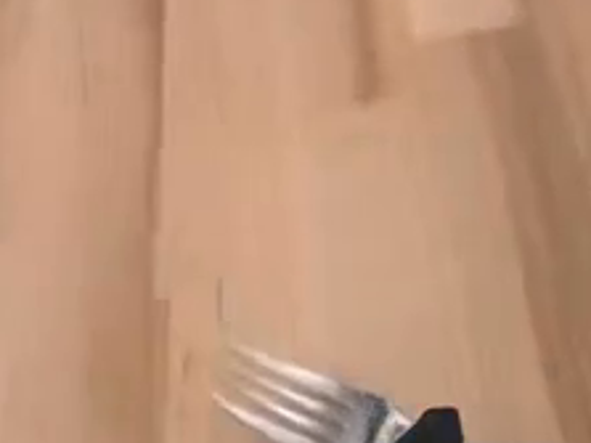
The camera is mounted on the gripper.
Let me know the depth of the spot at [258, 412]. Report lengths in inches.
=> 10
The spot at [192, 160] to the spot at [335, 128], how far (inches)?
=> 2
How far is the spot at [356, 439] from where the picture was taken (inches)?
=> 9
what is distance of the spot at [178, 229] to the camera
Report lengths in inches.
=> 11
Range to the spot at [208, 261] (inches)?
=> 11
